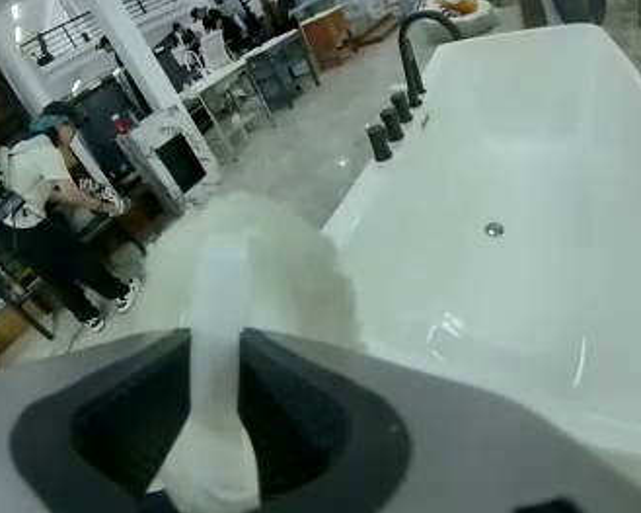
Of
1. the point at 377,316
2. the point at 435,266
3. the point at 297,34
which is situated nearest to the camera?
the point at 377,316

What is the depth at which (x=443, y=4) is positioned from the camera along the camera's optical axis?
274.3cm

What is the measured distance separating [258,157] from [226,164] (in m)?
0.37

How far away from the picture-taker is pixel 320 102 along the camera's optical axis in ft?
9.60

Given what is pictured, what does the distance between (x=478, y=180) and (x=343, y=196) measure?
2.366 ft

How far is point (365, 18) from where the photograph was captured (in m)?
4.88

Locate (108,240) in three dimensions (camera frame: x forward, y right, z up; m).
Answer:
(2.090, -1.785, 0.062)

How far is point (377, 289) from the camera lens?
69.9 centimetres

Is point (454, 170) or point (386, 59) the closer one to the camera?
point (454, 170)

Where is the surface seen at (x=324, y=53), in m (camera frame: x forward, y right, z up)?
(3.757, 0.234, 2.886)

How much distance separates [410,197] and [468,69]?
2.898 ft

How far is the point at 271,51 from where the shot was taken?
2776 millimetres

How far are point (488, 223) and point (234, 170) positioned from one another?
2039mm

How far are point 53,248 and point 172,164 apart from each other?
1102mm

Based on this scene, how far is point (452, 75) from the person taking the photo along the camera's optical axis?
116.8 cm

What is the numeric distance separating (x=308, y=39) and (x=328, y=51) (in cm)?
33.4

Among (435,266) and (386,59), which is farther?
(386,59)

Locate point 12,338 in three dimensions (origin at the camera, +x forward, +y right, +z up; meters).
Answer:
(1.579, -2.381, -0.861)

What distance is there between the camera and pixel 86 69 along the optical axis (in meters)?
4.86

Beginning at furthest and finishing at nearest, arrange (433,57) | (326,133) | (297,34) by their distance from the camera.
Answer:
(297,34) > (326,133) > (433,57)

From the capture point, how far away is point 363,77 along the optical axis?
3.03m

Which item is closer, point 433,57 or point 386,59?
point 433,57

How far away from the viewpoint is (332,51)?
372.7 centimetres
